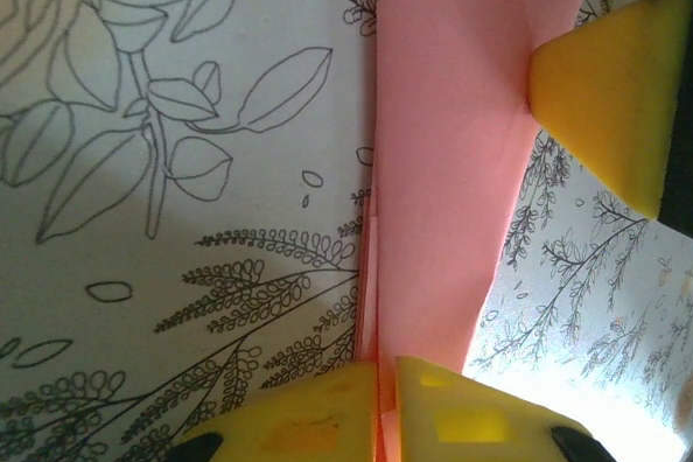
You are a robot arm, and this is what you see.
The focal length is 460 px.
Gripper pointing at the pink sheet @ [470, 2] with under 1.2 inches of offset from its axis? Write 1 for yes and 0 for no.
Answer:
0
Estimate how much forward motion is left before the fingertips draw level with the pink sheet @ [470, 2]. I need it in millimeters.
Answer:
28 millimeters.
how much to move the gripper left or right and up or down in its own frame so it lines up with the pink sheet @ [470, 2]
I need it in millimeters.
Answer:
16 millimeters right, 70 millimeters up.
